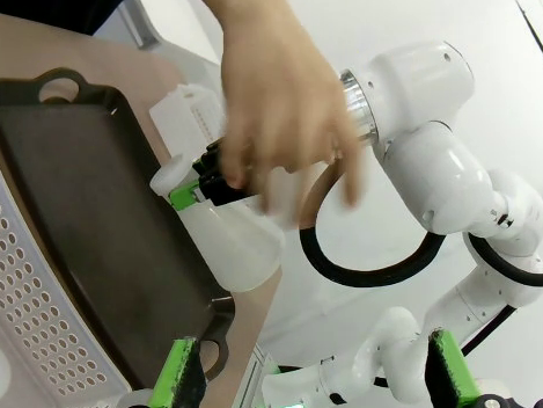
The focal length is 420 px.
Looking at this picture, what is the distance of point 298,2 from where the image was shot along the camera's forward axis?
136.5 cm

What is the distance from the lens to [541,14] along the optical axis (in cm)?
127.0

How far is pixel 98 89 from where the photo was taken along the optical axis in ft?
1.800

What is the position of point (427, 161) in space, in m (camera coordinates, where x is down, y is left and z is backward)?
(-0.043, -0.154, -0.395)

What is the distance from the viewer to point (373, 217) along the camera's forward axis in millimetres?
1554

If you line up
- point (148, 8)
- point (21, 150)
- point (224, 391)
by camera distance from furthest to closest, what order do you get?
point (148, 8) → point (224, 391) → point (21, 150)

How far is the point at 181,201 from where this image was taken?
0.424 metres

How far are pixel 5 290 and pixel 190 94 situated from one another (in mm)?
662

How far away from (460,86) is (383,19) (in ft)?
3.646

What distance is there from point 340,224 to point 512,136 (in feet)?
2.449

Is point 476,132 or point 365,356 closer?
point 365,356

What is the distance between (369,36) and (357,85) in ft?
3.664

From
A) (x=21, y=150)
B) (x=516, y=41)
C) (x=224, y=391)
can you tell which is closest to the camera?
(x=21, y=150)

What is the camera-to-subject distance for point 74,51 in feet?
1.831

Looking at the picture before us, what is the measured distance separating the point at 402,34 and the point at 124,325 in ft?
4.387

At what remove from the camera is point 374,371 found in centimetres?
99.5

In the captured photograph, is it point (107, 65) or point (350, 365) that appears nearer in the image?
point (107, 65)

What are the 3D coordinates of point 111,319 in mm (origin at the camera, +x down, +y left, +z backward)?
(115, 164, -397)

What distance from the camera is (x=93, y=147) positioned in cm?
50.4

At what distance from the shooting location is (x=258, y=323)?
0.730 m

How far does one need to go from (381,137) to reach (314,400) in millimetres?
816

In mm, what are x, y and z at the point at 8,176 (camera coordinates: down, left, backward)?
(-28, 253, -350)

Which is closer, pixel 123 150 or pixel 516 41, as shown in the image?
pixel 123 150
